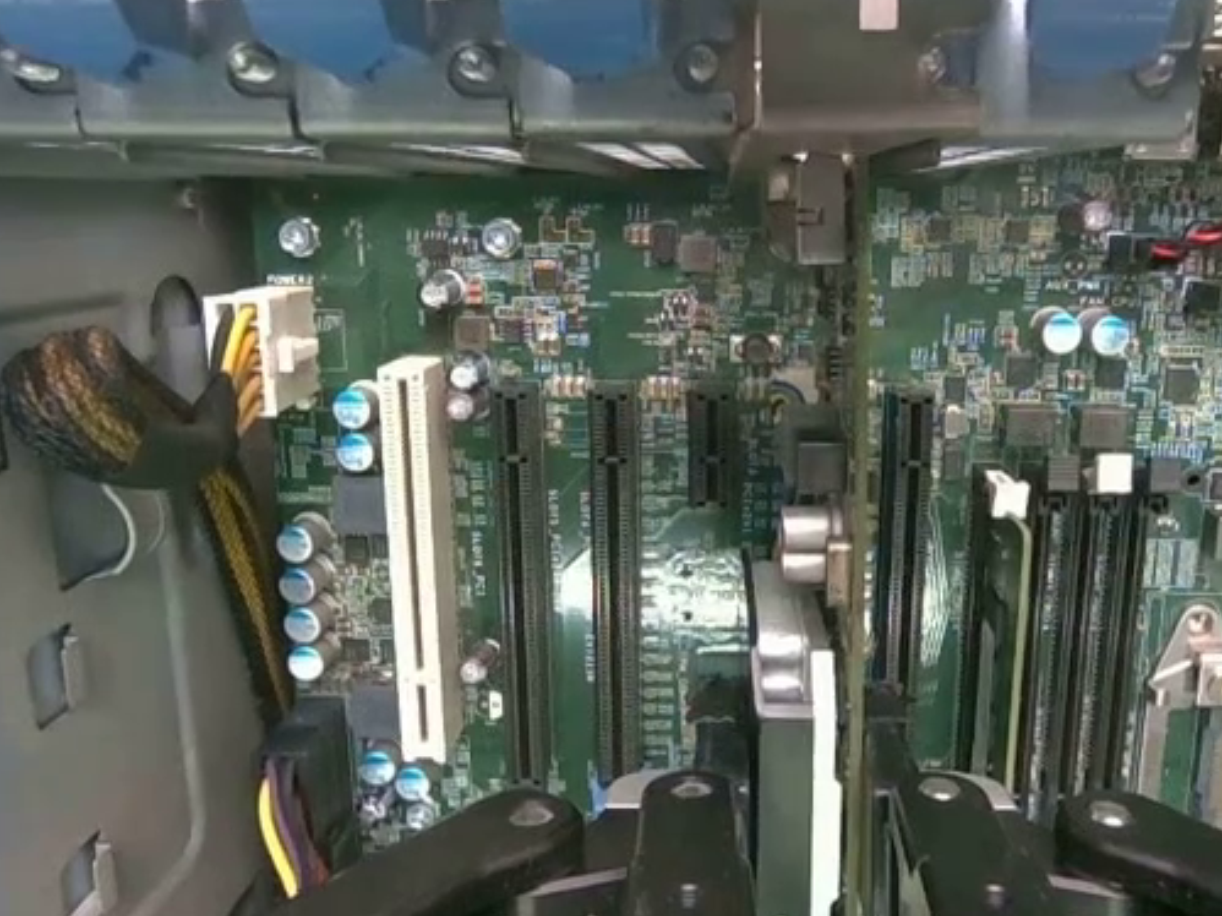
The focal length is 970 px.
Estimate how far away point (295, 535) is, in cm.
20.4
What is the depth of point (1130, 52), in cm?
7.9
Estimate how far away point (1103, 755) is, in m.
0.217
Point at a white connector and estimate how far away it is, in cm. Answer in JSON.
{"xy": [285, 307], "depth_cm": 18.7}
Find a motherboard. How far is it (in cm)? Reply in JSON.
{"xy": [1193, 432], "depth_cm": 20.5}
